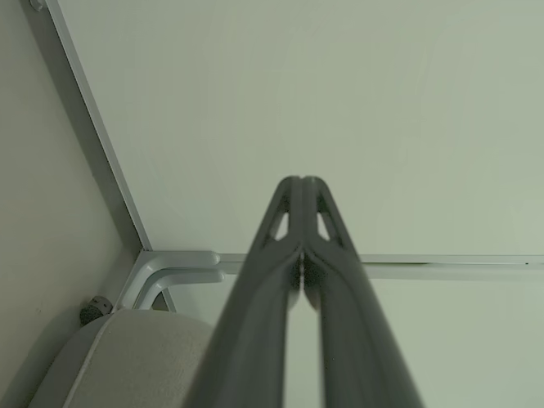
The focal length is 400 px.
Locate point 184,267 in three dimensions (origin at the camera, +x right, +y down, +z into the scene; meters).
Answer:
(-0.204, 0.149, 0.973)

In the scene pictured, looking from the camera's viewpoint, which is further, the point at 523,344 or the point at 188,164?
the point at 523,344

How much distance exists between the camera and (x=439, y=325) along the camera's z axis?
1014mm

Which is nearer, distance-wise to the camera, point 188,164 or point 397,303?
point 188,164

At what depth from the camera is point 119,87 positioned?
27.20 inches

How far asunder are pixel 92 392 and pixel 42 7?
2.075ft

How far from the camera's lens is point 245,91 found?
66.9 centimetres

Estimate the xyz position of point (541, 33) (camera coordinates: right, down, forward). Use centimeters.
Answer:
(38.7, -24.4, 53.2)

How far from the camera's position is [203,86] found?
672 mm

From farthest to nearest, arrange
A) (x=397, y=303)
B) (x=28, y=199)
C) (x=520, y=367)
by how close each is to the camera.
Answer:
1. (x=520, y=367)
2. (x=397, y=303)
3. (x=28, y=199)

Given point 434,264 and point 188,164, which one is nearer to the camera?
point 188,164

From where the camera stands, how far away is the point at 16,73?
63.9 cm

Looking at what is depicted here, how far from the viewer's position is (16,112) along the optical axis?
0.65 metres

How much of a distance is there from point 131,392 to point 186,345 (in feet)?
0.35

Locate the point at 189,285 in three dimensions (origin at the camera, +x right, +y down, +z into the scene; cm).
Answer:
(-20.7, 20.6, 104.8)

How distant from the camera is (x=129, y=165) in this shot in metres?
0.80

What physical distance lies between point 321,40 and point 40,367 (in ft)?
2.41

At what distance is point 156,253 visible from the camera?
96.5cm

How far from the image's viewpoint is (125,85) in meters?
0.69

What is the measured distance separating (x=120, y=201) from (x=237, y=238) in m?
0.31

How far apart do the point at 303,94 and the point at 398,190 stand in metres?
0.27

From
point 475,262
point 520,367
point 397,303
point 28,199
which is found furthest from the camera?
point 520,367

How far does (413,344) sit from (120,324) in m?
0.75
